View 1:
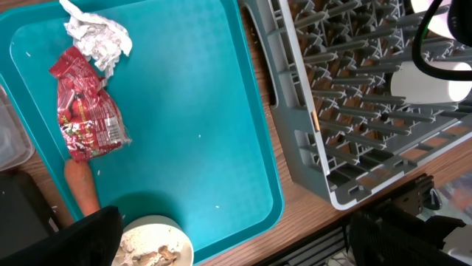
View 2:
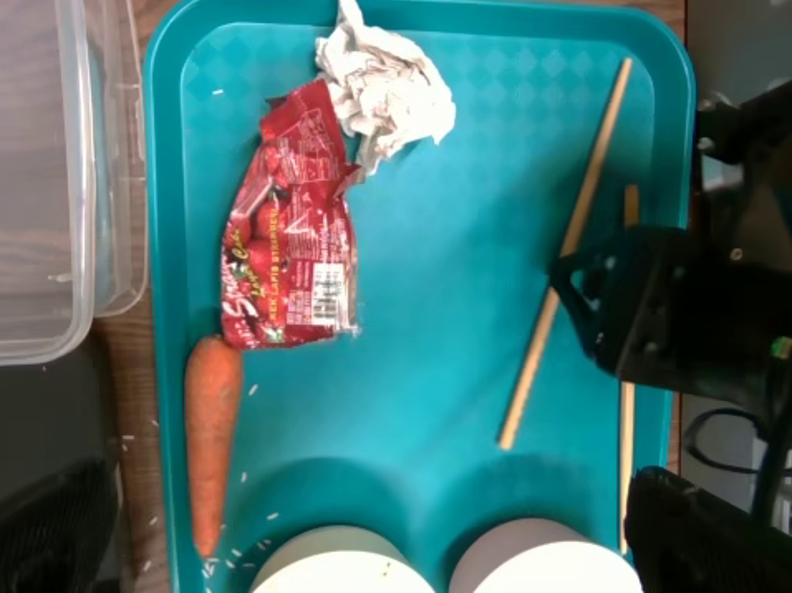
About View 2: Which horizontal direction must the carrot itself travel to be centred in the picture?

Right

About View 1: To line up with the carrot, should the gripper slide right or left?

Left

